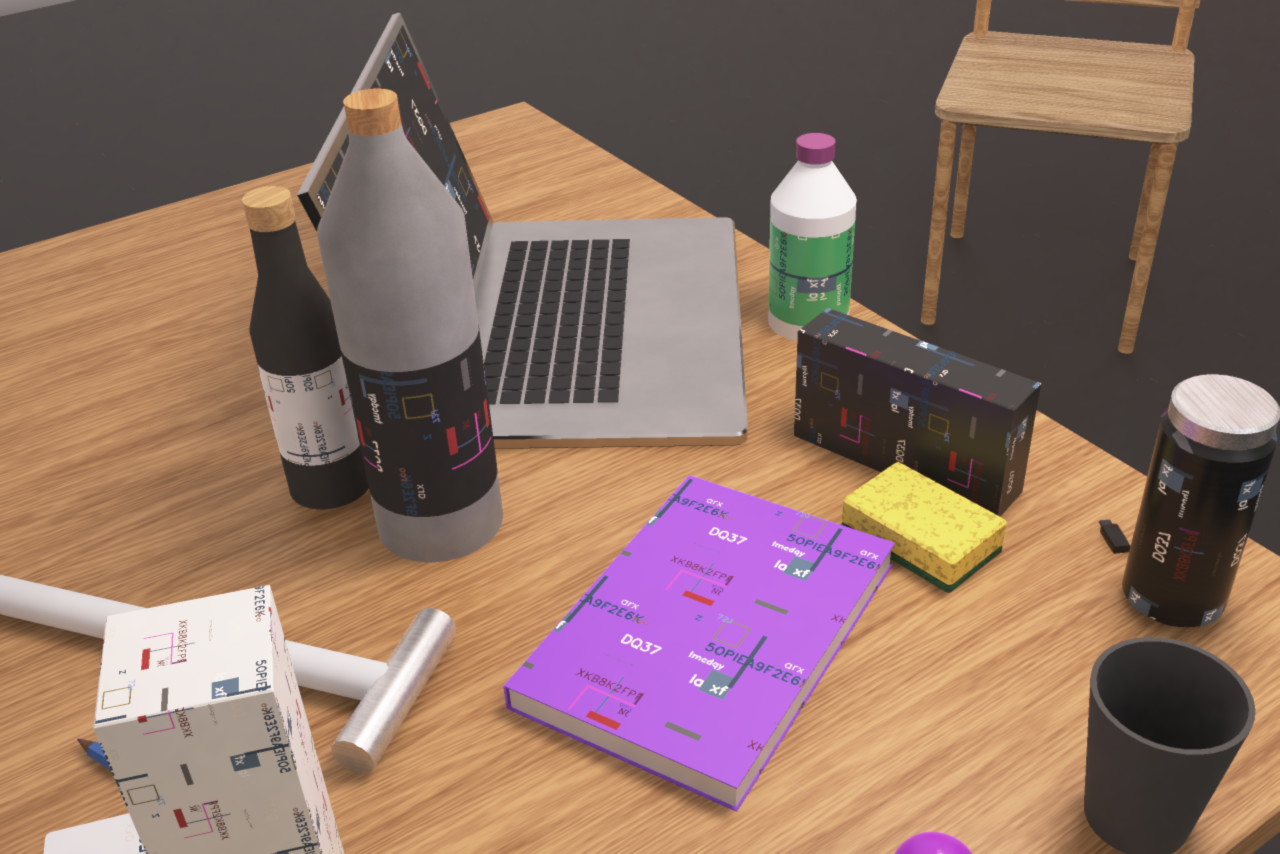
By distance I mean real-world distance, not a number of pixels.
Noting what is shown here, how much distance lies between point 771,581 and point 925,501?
126mm

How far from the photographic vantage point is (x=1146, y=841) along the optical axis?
26.51 inches

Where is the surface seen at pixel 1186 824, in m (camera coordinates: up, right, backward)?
(-0.201, 0.276, -0.665)

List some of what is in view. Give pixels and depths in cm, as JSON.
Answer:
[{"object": "cup", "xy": [1166, 710], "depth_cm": 69.5}, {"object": "box", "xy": [914, 408], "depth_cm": 90.0}]

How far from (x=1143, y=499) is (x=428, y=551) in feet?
1.500

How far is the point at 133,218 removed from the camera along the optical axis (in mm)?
1328

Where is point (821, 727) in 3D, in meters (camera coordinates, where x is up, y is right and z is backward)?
(-0.174, 0.105, -0.762)

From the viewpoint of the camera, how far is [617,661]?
0.783 metres

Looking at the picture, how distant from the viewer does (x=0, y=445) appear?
102.0cm

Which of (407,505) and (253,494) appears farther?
(253,494)

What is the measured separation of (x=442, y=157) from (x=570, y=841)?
26.04 inches

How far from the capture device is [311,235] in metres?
1.283

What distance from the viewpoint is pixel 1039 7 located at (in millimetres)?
4116

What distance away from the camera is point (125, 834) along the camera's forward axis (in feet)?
2.360

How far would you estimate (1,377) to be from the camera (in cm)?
109.8

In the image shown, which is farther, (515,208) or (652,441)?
(515,208)

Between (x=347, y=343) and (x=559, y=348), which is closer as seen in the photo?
(x=347, y=343)

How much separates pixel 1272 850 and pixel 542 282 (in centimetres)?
118.5
